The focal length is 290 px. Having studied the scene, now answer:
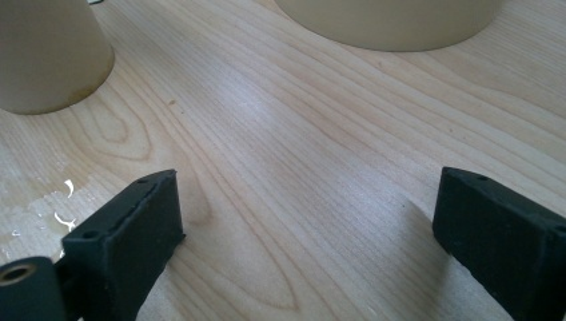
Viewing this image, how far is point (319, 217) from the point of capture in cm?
10.0

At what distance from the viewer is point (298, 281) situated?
0.09 m

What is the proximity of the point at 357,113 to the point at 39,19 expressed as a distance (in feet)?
0.39

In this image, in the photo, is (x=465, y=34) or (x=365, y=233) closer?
(x=365, y=233)

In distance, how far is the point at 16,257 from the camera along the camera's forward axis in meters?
0.09

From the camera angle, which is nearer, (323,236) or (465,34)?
(323,236)

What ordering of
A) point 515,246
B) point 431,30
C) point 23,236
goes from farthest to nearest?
point 431,30 > point 23,236 > point 515,246

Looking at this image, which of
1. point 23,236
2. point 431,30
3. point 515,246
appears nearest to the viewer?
point 515,246

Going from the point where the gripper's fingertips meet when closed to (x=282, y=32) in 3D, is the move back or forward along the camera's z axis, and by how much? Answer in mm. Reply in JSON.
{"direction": "forward", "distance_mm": 32}

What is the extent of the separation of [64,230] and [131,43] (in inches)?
3.61

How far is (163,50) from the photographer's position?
0.14 metres

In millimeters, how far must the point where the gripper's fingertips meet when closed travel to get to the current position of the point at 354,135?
27

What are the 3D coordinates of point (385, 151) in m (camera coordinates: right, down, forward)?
(0.040, -0.004, 0.112)

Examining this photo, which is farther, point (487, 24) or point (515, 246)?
point (487, 24)

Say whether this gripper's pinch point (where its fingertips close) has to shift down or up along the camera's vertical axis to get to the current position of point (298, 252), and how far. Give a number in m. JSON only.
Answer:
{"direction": "down", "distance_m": 0.021}

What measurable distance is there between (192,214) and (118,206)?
4.0cm

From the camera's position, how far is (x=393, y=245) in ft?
0.31

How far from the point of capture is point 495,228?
0.215ft

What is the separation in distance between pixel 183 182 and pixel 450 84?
12.1cm

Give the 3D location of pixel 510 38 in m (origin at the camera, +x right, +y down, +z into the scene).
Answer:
(0.113, -0.061, 0.142)

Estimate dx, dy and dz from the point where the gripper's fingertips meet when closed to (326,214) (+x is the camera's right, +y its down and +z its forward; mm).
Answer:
(6, 10, -12)

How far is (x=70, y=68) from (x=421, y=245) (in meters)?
0.15

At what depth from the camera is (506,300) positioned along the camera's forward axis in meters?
0.06

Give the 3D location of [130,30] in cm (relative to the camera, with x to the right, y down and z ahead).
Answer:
(-7.6, -6.6, 14.5)

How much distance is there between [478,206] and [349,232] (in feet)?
0.13

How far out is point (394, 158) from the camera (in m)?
0.11

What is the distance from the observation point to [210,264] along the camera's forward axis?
0.09 m
